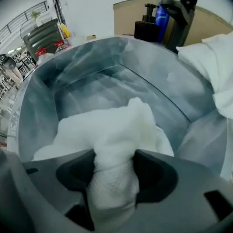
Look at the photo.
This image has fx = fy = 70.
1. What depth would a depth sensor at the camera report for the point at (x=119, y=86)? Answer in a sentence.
Seen from the camera, the point at (x=119, y=86) lies at a depth of 9.6 inches.
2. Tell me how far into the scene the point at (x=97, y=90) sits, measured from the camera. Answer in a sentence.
Looking through the camera, the point at (x=97, y=90) is about 9.3 inches away.
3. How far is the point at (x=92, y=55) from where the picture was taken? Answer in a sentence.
The image puts the point at (x=92, y=55) at a depth of 8.2 inches.
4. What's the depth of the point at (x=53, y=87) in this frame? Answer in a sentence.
Seen from the camera, the point at (x=53, y=87) lies at a depth of 8.2 inches.
